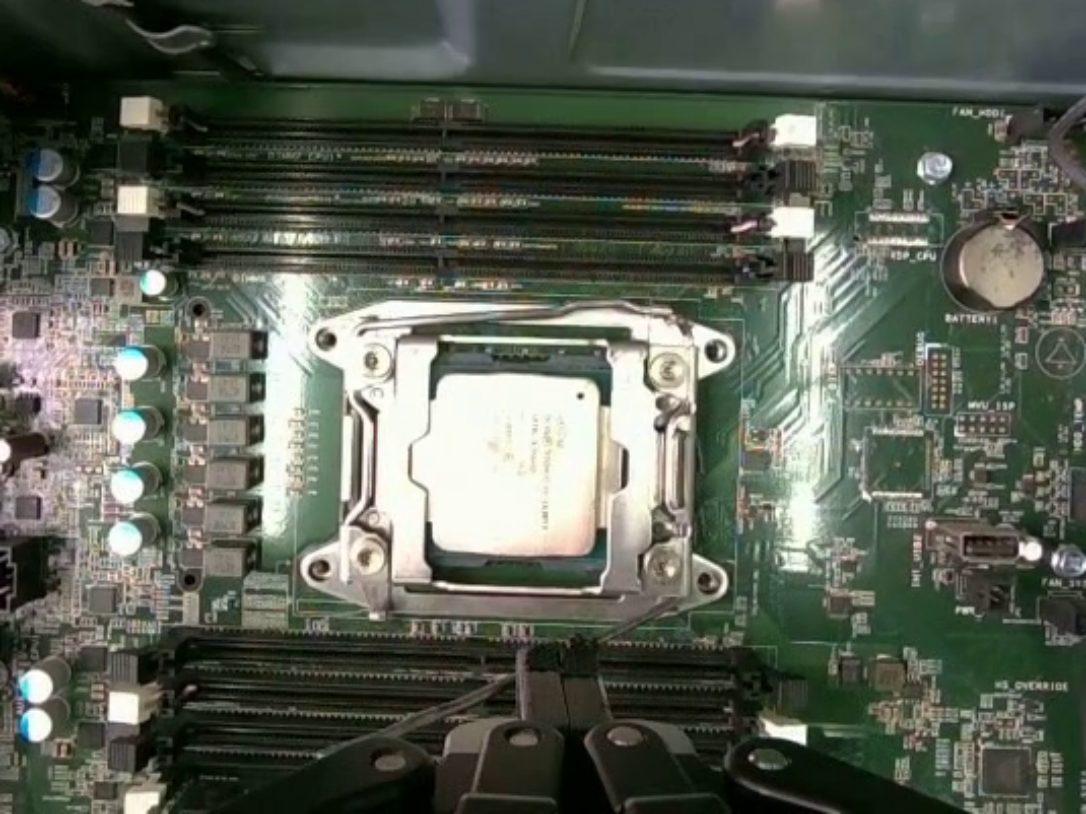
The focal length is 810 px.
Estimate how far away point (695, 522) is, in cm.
19.5
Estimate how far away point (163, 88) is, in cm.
19.7
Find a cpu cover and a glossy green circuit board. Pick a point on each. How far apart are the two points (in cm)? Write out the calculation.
Cpu cover: at (520, 337), depth ≈ 19.1 cm
Glossy green circuit board: at (865, 350), depth ≈ 19.5 cm
Gap across the image ≈ 8.4 cm
Depth gap = 19.5 − 19.1 = 0.4 cm
Straight-line distance = √(gap across the image² + depth gap²) = √(8.4² + 0.4²) = 8.4 cm
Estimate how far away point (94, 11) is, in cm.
16.4
